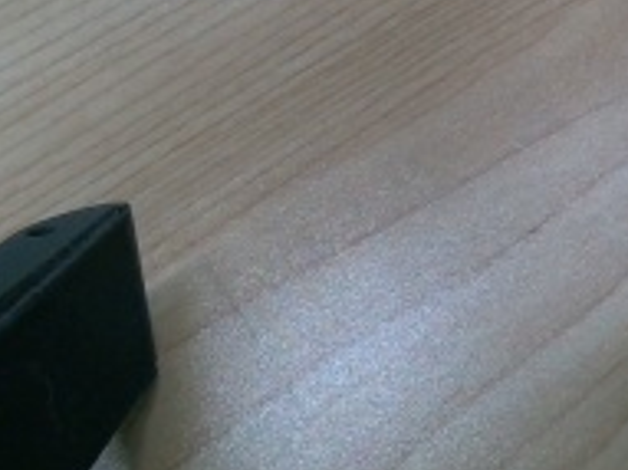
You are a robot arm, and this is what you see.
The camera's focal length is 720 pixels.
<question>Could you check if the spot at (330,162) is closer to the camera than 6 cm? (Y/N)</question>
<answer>N</answer>
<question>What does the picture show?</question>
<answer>A close view of a light wood-grain surface, with a dark, blocky object that may be part of the gripper at the left edge.</answer>
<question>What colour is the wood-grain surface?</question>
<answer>Light brown</answer>
